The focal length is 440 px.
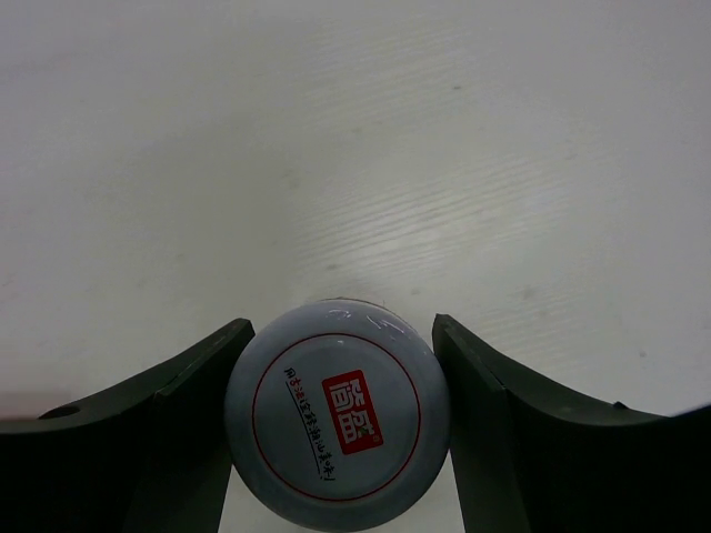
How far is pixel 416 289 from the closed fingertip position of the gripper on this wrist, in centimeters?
9.7

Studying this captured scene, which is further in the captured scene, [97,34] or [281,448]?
[97,34]

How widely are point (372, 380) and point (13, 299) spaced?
25.1 cm

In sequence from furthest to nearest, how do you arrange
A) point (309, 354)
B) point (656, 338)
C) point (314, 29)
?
point (314, 29)
point (656, 338)
point (309, 354)

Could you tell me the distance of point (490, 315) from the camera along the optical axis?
0.773 feet

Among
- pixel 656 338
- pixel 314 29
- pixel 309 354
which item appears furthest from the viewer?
pixel 314 29

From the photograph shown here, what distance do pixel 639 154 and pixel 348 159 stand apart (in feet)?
0.528

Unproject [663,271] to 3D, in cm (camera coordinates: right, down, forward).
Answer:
(16.5, 0.1, 23.3)

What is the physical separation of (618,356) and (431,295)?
0.104 m

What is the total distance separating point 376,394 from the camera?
0.330 ft

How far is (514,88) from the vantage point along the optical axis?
24.5 centimetres

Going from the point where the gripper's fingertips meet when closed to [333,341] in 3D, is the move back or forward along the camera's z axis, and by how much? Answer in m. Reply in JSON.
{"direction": "back", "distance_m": 0.049}

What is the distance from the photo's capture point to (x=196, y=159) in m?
0.250

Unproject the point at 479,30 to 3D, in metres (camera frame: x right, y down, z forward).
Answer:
(0.070, -0.137, 0.248)

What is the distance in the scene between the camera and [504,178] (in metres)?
0.241

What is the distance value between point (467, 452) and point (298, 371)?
4.6 cm

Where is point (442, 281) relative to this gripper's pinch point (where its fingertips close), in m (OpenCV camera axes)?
(0.051, -0.013, 0.089)

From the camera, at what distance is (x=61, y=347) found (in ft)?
0.806

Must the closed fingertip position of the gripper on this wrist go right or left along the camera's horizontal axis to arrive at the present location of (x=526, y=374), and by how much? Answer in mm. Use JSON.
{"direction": "right", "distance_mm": 40}

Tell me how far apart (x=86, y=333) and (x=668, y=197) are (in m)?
0.333

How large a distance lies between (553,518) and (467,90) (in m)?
0.231

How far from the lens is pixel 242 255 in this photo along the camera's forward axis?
24.5 cm

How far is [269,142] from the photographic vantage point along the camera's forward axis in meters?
0.249

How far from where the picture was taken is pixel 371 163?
9.65 inches

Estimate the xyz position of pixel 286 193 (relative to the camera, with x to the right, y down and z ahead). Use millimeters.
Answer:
(-40, -43, 246)

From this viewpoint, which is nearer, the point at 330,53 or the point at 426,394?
the point at 426,394

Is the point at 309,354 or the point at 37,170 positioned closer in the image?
the point at 309,354
